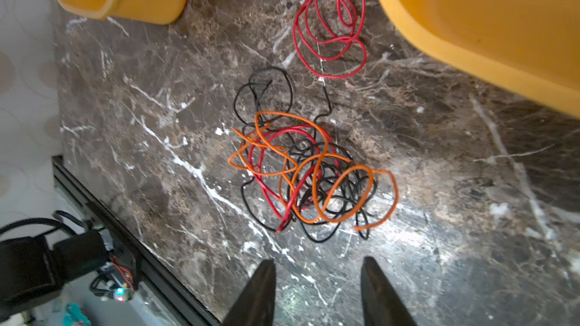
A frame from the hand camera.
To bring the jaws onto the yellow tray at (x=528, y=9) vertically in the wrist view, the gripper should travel 0.090 metres up.
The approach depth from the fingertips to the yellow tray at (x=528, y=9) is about 0.064 metres.
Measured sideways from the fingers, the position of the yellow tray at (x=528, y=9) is 0.104 metres to the right.
